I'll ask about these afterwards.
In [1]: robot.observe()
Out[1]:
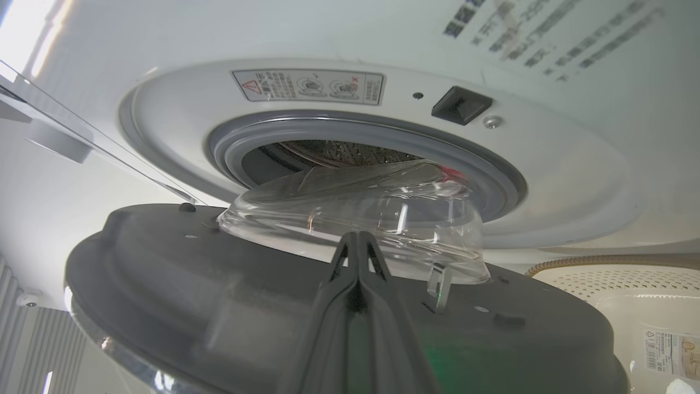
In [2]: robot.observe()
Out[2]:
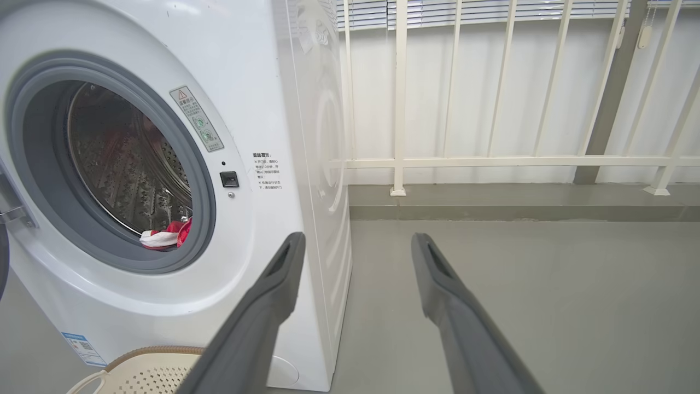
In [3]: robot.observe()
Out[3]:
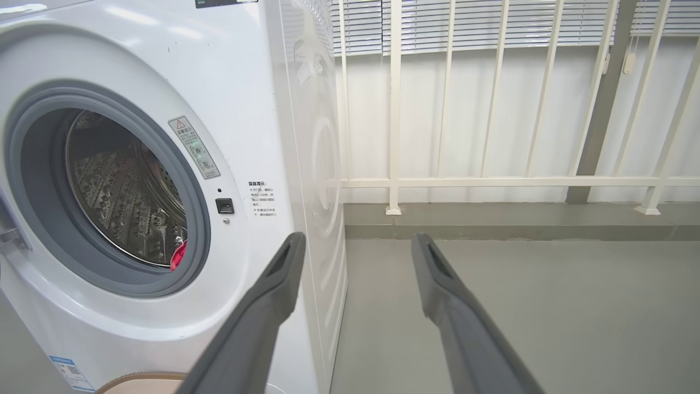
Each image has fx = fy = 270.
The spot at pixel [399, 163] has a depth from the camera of 138 centimetres.
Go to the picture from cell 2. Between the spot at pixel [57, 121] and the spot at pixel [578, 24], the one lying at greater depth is the spot at pixel [578, 24].
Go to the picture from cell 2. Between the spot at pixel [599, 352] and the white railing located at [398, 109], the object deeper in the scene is the white railing located at [398, 109].
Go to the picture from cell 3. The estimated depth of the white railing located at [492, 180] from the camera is 125 centimetres.
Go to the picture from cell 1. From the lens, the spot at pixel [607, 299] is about 39 centimetres away.
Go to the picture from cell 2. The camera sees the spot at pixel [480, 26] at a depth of 110 centimetres.
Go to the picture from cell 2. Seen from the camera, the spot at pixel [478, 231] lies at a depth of 113 centimetres.
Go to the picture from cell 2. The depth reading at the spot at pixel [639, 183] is 125 centimetres.
